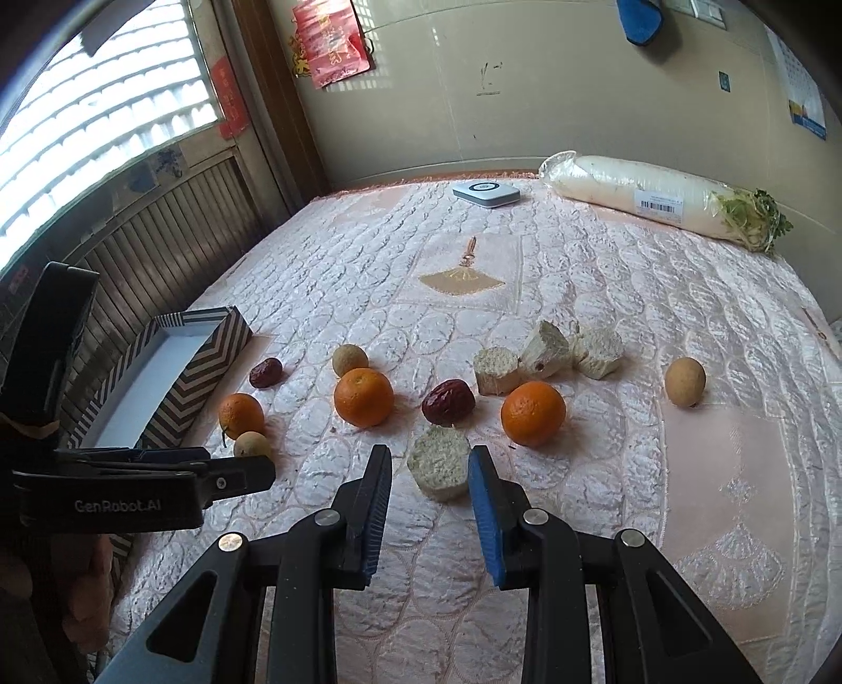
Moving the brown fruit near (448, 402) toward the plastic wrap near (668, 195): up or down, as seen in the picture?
Up.
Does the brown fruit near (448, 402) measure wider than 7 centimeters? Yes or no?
No.
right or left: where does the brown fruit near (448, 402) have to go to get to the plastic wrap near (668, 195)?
Right.
